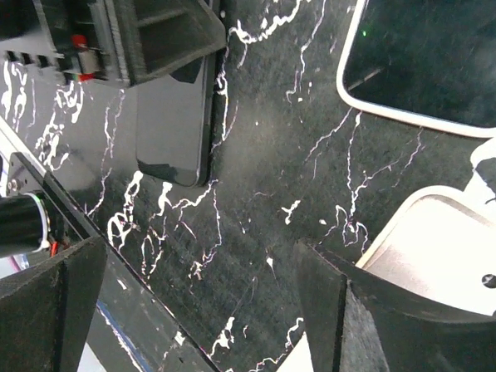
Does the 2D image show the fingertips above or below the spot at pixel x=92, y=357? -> above
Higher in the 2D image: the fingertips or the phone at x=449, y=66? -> the phone at x=449, y=66
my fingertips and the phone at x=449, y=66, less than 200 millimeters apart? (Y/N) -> Y
